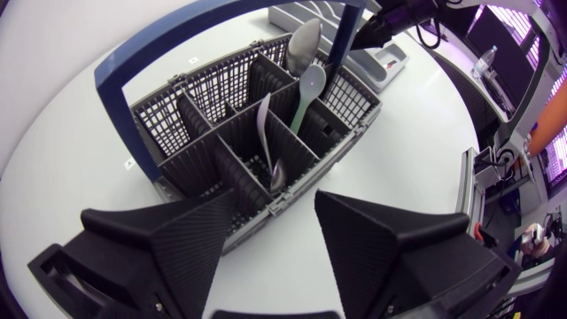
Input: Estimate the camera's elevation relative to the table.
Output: 24.8 centimetres
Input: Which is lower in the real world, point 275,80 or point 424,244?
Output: Point 275,80
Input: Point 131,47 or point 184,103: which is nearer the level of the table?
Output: Point 184,103
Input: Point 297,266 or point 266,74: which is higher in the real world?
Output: Point 266,74
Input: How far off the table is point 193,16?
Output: 21.4 centimetres
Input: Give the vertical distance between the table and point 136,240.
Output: 19.8 centimetres
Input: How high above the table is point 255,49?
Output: 11.4 centimetres
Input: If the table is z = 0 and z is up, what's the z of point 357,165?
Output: 0.0 centimetres
